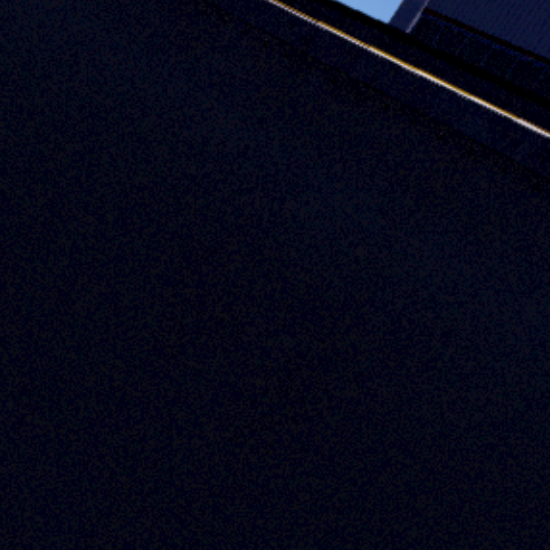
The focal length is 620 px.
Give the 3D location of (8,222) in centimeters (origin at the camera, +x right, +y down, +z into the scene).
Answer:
(-121, -25, 287)

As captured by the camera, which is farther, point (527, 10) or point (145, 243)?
point (527, 10)

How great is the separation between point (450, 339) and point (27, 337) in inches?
70.4

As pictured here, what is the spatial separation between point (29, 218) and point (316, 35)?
59.4 inches

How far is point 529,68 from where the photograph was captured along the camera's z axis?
22.9 m

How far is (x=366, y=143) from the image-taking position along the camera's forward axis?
2.13 m

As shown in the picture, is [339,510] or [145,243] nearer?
[339,510]

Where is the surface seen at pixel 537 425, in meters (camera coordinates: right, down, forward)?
(0.76, 0.43, 1.75)

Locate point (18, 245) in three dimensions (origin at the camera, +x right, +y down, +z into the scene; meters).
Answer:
(-1.15, -0.14, 2.82)

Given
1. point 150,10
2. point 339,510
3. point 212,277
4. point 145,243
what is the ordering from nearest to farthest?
point 339,510 → point 212,277 → point 145,243 → point 150,10

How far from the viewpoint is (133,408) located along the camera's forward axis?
7.84 feet

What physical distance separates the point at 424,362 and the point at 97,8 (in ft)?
7.20

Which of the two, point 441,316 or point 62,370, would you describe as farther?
point 62,370

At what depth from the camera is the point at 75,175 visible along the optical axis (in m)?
2.73

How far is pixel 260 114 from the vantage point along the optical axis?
2.35 meters

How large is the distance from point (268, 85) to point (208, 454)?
4.56ft

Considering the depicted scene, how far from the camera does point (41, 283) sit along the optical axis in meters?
2.71

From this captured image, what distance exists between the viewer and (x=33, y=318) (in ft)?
8.86

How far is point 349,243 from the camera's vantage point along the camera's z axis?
82.7 inches

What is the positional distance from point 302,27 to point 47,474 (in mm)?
2014

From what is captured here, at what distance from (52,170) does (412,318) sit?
69.8 inches

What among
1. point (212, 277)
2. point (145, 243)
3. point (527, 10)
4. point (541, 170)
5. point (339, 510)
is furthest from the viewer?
point (527, 10)

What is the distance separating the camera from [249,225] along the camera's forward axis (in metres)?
2.29
